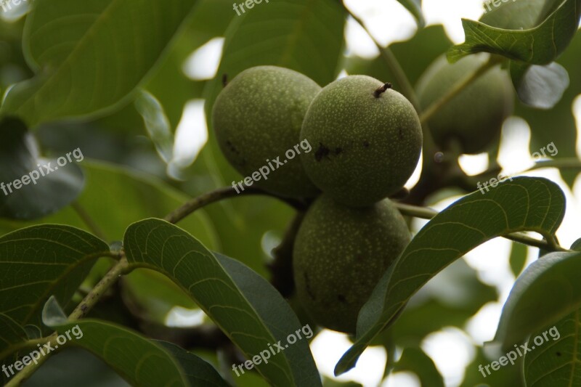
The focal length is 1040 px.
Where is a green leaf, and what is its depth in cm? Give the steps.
Pixel: (454, 245)
Opposite edges: (335, 369), (546, 179)
Size in the image = sqrt((546 - 335)**2 + (369 - 179)**2) = 284 px
Real size ~ 9.0 cm
Distance = focal length * real size / size in the image = 1040 * 9.0 / 284 = 33.0 cm
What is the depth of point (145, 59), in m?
0.462
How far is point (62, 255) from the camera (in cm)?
36.3
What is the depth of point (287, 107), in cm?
40.7
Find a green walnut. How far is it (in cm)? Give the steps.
Pixel: (345, 258)
Opposite edges: (313, 319), (384, 200)
Size in the image = sqrt((384 - 313)**2 + (319 - 200)**2) = 139 px
Real size ~ 5.2 cm
Distance = focal length * real size / size in the image = 1040 * 5.2 / 139 = 38.9 cm
